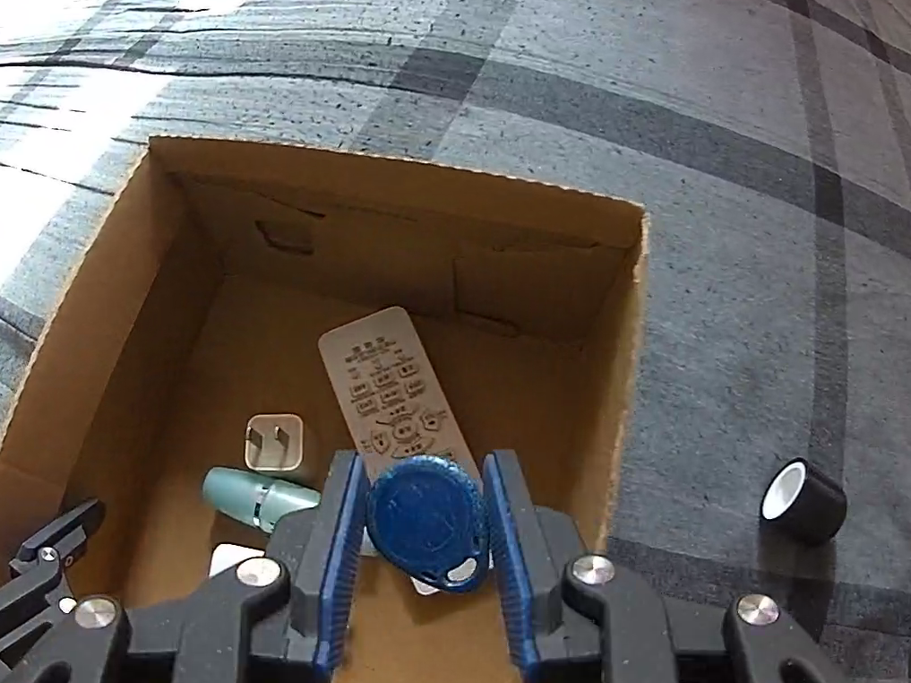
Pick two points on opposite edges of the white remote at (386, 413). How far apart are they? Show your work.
Real size ≈ 4.6 cm
Endpoints: (349, 429), (442, 391)
Apparent size = √((442 - 349)² + (429 - 391)²) = 100 px
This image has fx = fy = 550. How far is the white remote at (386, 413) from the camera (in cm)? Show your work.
Depth = focal length · real size / apparent size = 550 · 4.6 / 100 = 25.3 cm
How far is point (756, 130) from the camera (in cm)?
34.7
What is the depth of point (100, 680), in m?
0.050
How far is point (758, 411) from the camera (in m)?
0.261
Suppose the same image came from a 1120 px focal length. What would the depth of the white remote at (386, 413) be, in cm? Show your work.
Depth = focal length · real size / apparent size = 1120 · 4.6 / 100 = 51.5 cm
